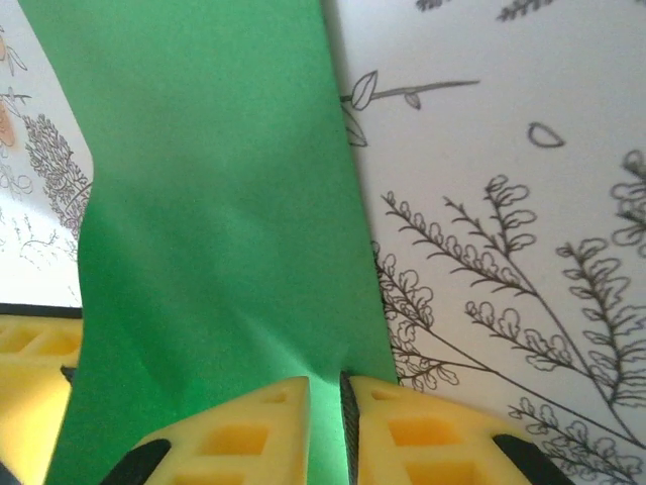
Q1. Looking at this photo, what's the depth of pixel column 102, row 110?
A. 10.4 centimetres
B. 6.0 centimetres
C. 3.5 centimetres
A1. A. 10.4 centimetres

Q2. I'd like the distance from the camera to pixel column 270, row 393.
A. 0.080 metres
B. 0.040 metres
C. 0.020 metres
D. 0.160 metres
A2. A. 0.080 metres

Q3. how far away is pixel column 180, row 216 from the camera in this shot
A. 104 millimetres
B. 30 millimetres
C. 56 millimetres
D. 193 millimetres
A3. A. 104 millimetres

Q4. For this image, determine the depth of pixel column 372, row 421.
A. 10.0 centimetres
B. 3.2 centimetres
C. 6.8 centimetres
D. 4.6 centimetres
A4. C. 6.8 centimetres

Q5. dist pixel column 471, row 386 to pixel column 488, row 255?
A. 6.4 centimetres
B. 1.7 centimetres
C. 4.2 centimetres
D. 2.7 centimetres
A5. D. 2.7 centimetres

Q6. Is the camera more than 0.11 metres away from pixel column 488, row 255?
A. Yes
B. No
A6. B. No

